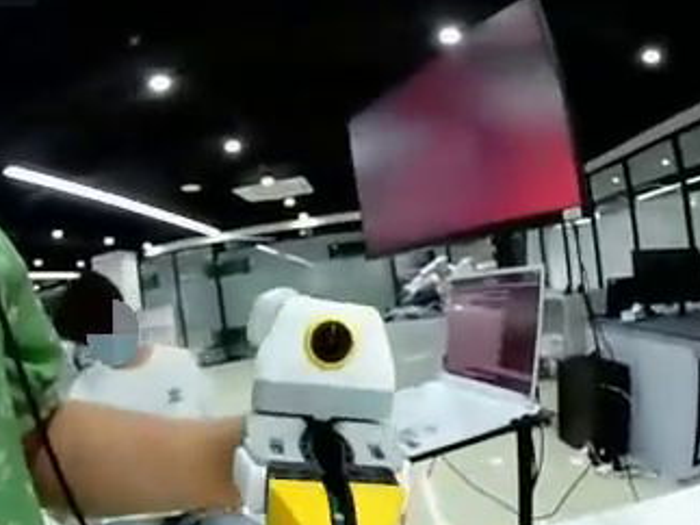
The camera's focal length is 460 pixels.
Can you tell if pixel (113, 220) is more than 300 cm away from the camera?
yes

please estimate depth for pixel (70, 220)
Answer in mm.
The depth of pixel (70, 220) is 4892 mm.

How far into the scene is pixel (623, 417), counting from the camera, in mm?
The camera is separated from pixel (623, 417) by 2126 mm.

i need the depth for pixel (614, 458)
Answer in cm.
Pixel (614, 458) sits 210.7 cm from the camera.

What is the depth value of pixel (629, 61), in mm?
Along the camera's viewing axis, pixel (629, 61) is 3206 mm out.

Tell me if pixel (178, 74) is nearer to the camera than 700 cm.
yes

